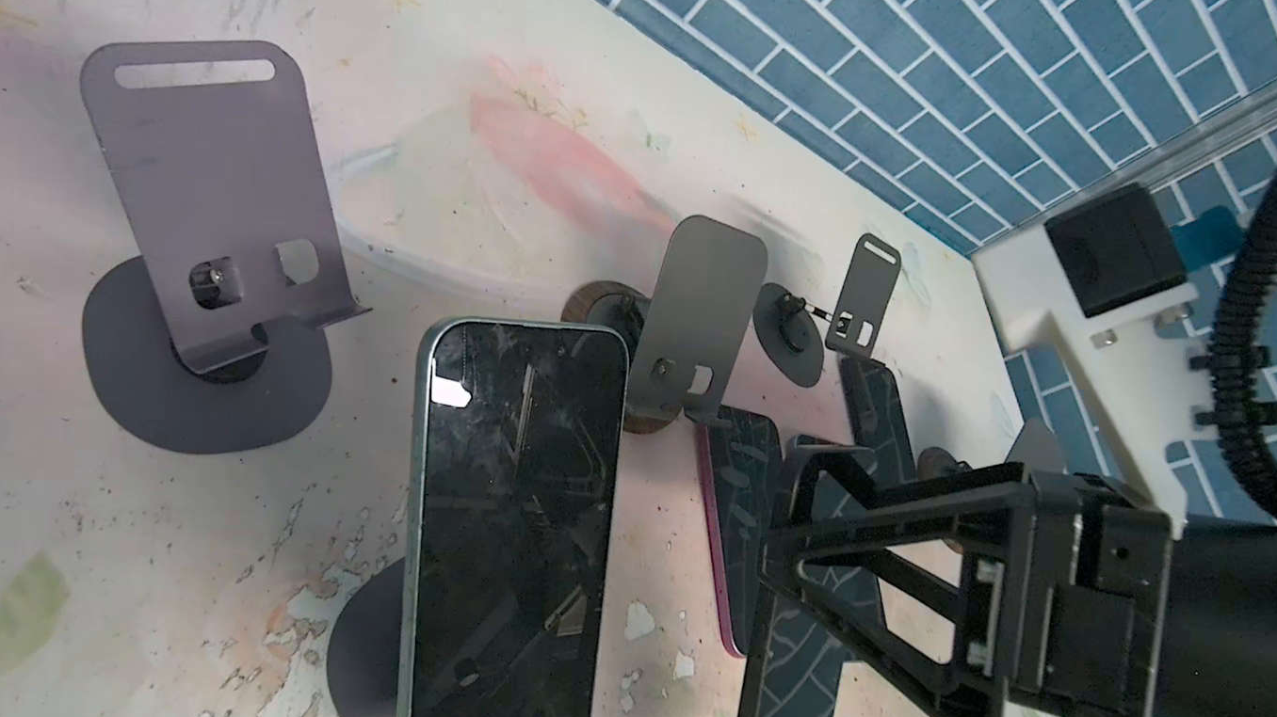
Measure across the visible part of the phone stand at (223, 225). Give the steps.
Actual span ≈ 13.7 cm
Opposite edges: (222, 41), (225, 452)
Span in the image = √((225 − 222)² + (452 − 41)²) = 411 px
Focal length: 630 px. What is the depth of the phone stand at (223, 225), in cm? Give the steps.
Depth = focal length × actual span / span in the image = 630 × 13.7 / 411 = 21.0 cm
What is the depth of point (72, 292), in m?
0.235
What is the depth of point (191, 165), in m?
0.187
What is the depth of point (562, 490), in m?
0.203
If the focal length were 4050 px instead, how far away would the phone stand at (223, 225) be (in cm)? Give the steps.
Depth = focal length × actual span / span in the image = 4050 × 13.7 / 411 = 135.0 cm
